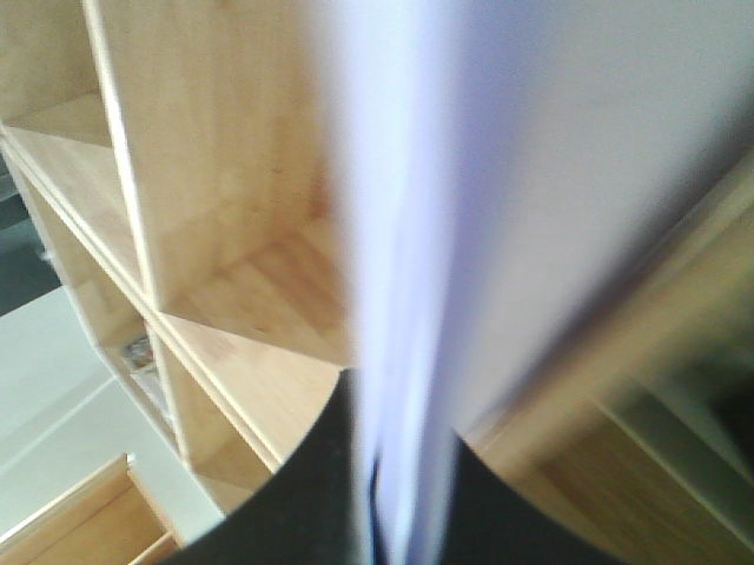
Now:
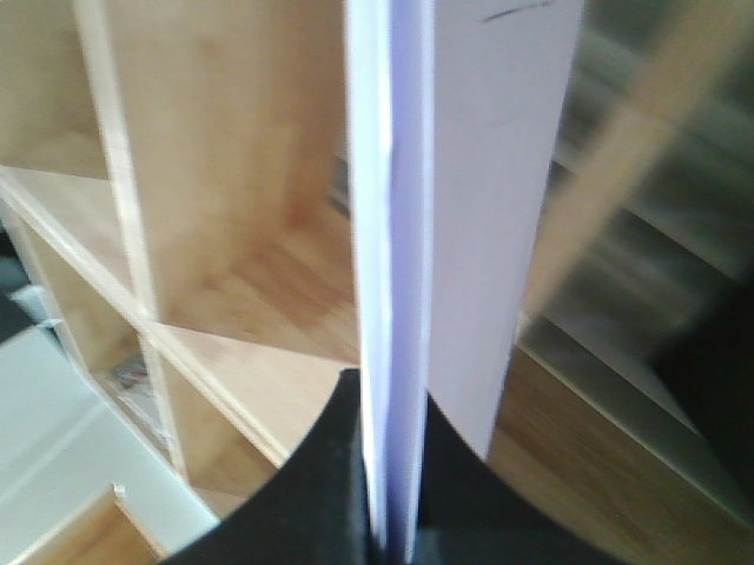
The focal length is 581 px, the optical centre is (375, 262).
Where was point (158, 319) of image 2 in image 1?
[160, 308]
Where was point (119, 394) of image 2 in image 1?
[131, 372]
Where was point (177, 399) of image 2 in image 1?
[182, 389]
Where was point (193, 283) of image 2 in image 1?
[202, 271]
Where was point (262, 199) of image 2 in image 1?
[283, 183]
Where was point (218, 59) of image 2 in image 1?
[238, 19]
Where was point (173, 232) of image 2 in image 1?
[180, 216]
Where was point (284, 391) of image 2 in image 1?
[293, 400]
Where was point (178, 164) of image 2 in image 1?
[187, 140]
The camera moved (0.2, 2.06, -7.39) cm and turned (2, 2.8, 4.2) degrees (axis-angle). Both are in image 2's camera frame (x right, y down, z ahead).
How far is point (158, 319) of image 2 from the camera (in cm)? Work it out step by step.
Match in image 1: (160, 308)
Lens distortion: small
With the camera's turn undone = (160, 308) rotated by (-2, -2.8, -4.2) degrees = (131, 347)
Shift in y = 347 − 319 = 28 px
Pixels from centre = 347 − 262 = 85 px
Depth = (focal length × move down − pixels from centre × move ahead) / shift = (581 × 2.06 − 85 × (-7.39)) / 28 = (1196.86 − (-628.15)) / 28 = 1825.01 / 28 = 65.2 cm
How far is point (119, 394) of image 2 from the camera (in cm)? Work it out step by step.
Match in image 1: (131, 372)
Lens distortion: small
With the camera's turn undone = (131, 372) rotated by (-2, -2.8, -4.2) degrees = (105, 415)
Shift in y = 415 − 394 = 21 px
Pixels from centre = 415 − 262 = 153 px
Depth = (focal length × move down − pixels from centre × move ahead) / shift = (581 × 2.06 − 153 × (-7.39)) / 21 = (1196.86 − (-1130.67)) / 21 = 2327.53 / 21 = 110.8 cm
